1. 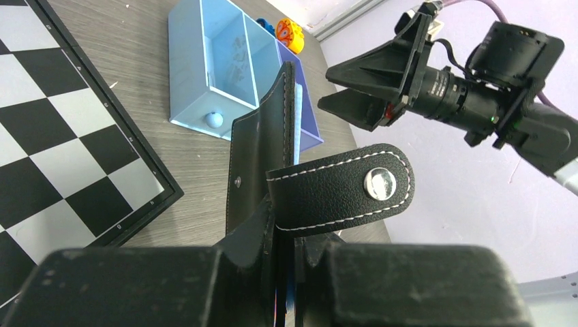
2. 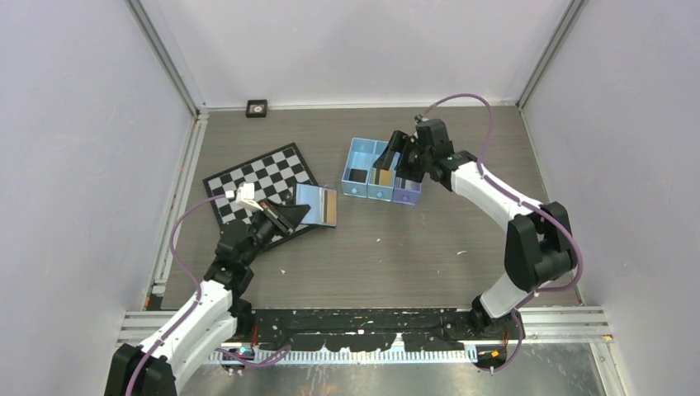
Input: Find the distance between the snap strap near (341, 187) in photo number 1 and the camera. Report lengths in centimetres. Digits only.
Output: 8.0
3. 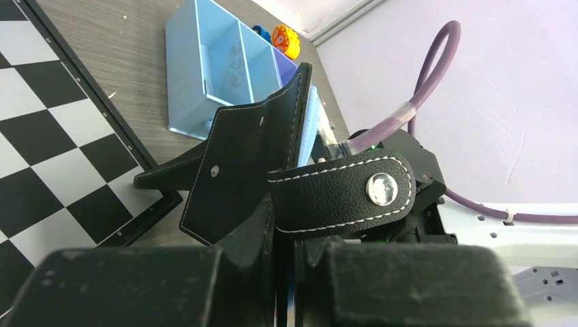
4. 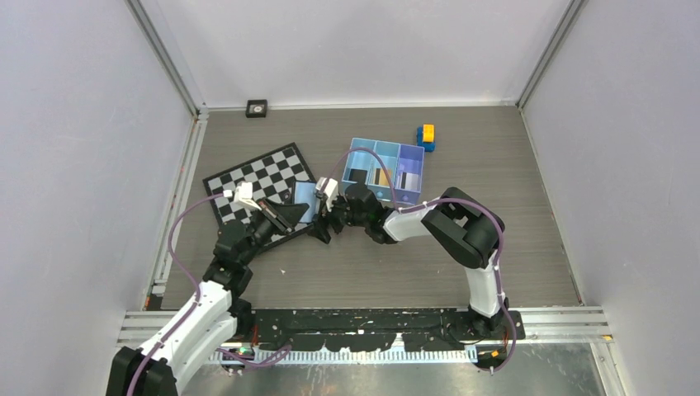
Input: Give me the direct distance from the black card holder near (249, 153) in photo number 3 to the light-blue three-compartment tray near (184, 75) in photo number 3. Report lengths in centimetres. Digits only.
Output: 21.4
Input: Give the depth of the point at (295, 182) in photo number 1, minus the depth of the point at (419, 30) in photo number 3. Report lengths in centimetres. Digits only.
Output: -69.2
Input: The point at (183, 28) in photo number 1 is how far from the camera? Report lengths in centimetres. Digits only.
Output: 35.0
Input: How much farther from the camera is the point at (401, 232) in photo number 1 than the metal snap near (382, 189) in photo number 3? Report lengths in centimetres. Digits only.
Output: 71.8
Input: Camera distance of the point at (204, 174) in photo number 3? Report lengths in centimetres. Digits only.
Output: 19.3
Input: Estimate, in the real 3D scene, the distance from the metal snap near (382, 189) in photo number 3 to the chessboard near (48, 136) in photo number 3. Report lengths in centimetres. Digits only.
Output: 24.7
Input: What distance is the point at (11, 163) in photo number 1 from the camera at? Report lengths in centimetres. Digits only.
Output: 18.7
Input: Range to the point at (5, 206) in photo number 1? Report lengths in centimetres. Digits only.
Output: 17.7
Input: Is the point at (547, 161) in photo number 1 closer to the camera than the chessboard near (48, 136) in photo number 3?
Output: No
